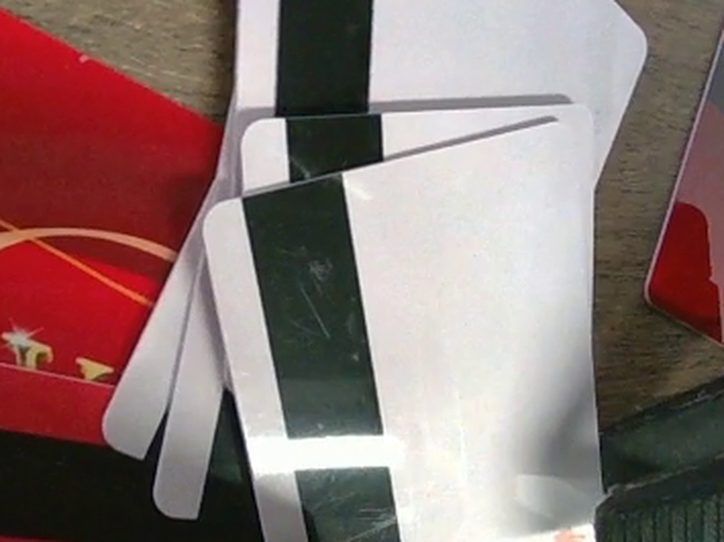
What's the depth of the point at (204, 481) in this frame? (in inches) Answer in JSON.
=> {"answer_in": 3.5}
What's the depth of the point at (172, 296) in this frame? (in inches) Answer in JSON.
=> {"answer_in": 3.4}
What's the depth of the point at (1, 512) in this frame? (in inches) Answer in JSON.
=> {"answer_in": 3.0}
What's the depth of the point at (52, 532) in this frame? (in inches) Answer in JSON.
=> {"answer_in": 3.2}
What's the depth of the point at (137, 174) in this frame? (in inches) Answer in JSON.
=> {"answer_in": 3.3}
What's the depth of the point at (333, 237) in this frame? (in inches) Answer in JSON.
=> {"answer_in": 3.7}
